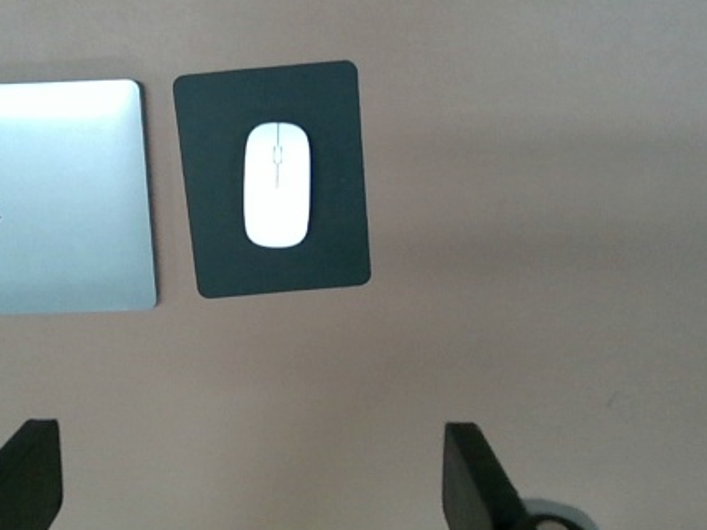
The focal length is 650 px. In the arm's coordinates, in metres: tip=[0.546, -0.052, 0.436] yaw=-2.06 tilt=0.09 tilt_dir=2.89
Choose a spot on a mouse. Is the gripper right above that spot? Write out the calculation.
Mouse: at (277, 145)
Spot straight below the gripper: (271, 200)
Gap right in the image ≈ 0.007 m
Gap up in the image ≈ 0.049 m
Image right, in the arm's axes = (cos(yaw), sin(yaw)) = (cos(-2.06), sin(-2.06)) = (-0.470, -0.883)
Image up, in the arm's axes = (-sin(yaw), cos(yaw)) = (0.883, -0.470)
Move = gap right · image right + gap up · image up = 0.007 · (-0.470, -0.883) + 0.049 · (0.883, -0.470) = (0.040, -0.029) m
Goal = tip + move = (0.546, -0.052) + (0.040, -0.029) = (0.586, -0.081) m
Length of the move = √(0.040² + (-0.029)²) = 0.049 m
Lined up (within 0.02 m)? 0.049 ≥ 0.02, so no
